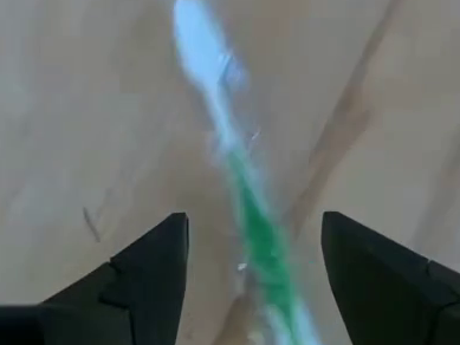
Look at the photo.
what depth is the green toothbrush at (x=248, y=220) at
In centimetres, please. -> 13.6 cm
